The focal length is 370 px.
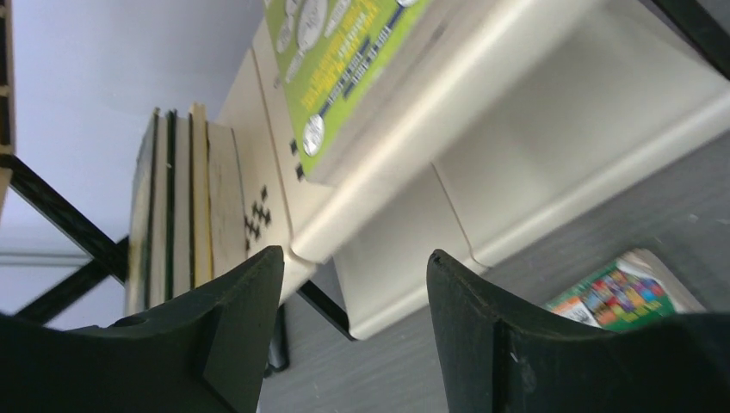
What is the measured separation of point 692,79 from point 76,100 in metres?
0.673

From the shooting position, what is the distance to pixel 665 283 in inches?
9.85

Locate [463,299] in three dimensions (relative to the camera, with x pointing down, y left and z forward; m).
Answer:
(0.023, -0.027, 0.097)

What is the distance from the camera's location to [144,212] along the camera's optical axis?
0.328 meters

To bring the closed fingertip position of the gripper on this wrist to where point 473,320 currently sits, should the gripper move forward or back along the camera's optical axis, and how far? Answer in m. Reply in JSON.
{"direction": "back", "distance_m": 0.060}

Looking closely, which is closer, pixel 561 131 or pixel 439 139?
pixel 439 139

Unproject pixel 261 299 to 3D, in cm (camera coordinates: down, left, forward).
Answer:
(2.8, 3.1, 11.7)

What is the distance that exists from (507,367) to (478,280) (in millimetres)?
41

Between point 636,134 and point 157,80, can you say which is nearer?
point 636,134

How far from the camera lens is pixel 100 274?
0.403 metres

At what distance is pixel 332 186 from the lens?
0.720ft

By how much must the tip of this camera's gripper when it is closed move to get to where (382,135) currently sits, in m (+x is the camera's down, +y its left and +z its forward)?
(-0.056, -0.014, 0.038)

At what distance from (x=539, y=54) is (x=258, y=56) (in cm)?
28.0

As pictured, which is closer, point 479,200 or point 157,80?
point 479,200

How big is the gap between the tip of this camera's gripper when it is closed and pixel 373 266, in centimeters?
36.4

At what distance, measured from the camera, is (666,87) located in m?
0.264

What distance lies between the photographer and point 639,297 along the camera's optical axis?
0.261m

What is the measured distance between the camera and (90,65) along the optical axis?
474 mm

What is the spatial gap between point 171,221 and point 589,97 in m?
0.360

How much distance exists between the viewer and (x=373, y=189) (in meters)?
0.207

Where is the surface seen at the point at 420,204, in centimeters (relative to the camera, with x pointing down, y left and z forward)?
(-0.8, -7.3, 45.3)

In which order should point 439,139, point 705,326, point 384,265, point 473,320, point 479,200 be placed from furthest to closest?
point 384,265 > point 479,200 > point 439,139 > point 473,320 > point 705,326

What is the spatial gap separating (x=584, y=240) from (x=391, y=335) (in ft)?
0.890

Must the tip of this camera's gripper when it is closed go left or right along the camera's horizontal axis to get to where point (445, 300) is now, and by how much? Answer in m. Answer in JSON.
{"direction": "right", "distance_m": 0.030}

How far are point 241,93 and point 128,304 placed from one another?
233mm

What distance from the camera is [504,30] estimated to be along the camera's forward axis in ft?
0.470

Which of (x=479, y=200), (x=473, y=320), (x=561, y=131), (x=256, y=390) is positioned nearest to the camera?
(x=473, y=320)
